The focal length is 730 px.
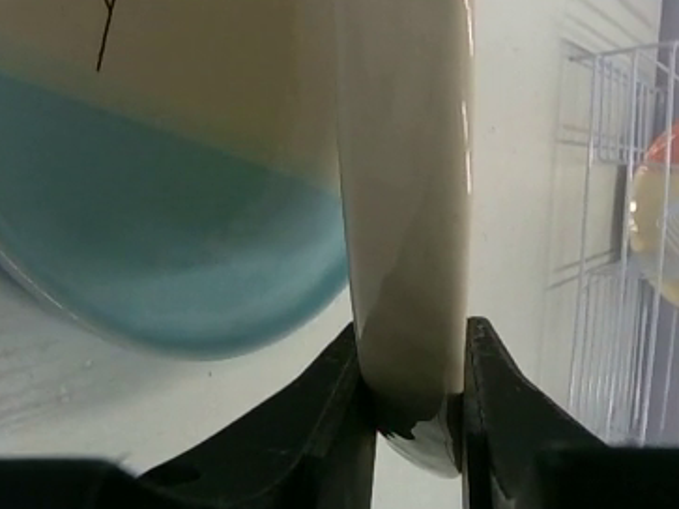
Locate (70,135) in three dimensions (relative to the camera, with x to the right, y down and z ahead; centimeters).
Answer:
(-6.6, -3.0, 19.3)

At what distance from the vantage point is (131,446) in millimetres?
222

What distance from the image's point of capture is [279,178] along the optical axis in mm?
262

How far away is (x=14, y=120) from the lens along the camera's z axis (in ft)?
0.594

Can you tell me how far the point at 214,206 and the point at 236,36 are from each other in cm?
5.5

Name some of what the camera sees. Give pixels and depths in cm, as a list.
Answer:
- blue plate (86, 111): 19.7 cm

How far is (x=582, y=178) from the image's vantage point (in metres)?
0.577

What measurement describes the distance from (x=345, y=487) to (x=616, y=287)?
0.673 meters

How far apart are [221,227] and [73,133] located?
0.059 metres

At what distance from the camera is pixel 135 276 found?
0.213 metres

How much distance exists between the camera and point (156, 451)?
230 millimetres

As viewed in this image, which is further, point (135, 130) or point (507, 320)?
point (507, 320)

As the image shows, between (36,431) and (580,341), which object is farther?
(580,341)

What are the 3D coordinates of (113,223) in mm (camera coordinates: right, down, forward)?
(-60, -8, 206)

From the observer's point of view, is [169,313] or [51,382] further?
[169,313]

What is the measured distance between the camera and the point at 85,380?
0.206 meters

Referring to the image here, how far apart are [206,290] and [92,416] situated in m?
0.050

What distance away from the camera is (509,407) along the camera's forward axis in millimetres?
93
